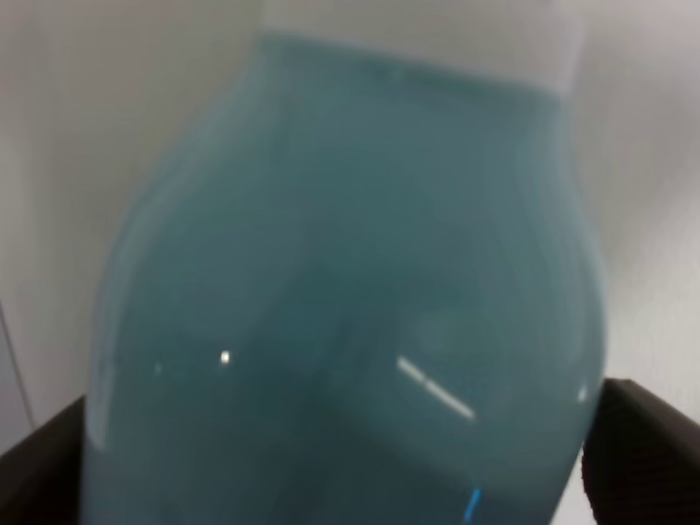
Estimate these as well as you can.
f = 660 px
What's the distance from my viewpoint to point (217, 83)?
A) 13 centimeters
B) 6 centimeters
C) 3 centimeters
A)
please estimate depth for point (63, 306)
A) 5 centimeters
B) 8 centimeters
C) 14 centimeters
C)
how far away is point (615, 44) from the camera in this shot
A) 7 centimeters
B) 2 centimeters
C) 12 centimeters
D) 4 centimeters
C)
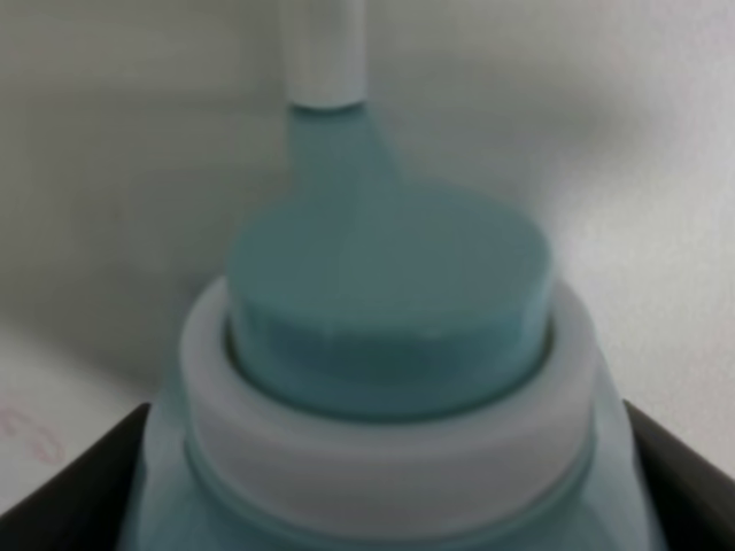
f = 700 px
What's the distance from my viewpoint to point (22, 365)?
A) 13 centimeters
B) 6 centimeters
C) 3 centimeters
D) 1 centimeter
A)
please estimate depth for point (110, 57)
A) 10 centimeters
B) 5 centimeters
A)
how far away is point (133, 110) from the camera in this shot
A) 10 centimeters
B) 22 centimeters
A)
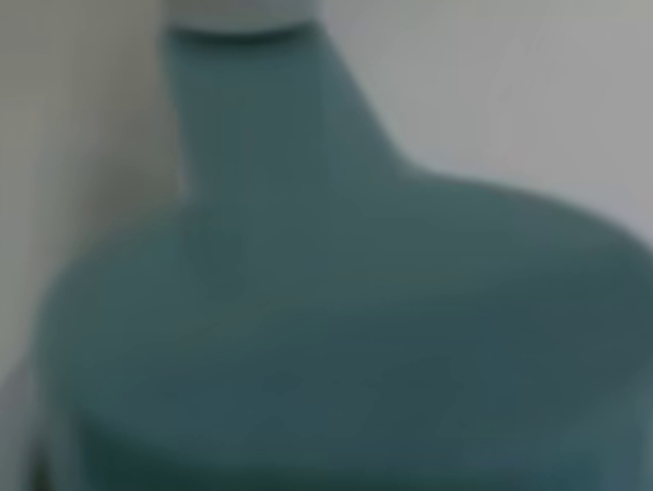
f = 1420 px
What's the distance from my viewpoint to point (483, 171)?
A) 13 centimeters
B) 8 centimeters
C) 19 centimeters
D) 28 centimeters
D)
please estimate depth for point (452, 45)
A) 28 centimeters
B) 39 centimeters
A)
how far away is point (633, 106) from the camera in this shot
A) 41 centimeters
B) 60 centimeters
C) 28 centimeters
C)
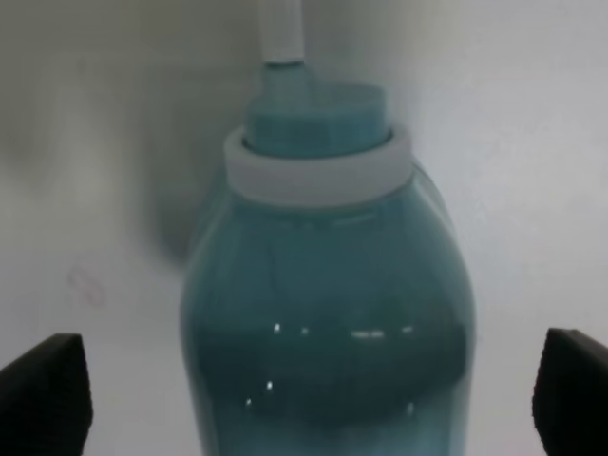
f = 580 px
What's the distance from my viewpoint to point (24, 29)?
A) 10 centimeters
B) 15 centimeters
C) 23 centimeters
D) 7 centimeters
B)
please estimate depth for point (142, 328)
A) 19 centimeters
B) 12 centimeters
A)
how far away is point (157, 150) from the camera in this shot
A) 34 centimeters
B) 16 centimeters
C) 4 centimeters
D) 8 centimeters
B)
